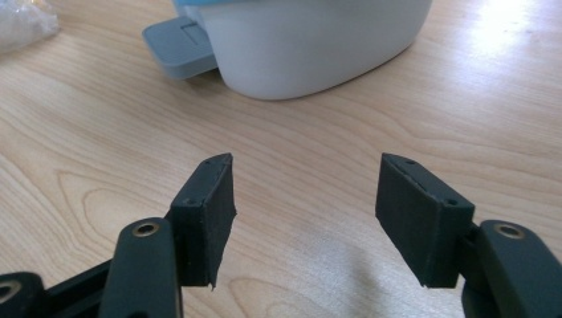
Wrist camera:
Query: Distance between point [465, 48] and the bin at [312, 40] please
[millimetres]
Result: 137
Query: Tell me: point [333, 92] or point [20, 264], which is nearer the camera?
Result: point [20, 264]
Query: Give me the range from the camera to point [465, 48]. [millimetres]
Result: 218
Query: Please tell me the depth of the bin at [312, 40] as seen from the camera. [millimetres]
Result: 163
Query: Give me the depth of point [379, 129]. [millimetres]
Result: 174
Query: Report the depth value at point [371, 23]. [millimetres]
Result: 174
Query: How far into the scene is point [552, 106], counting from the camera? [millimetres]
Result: 174
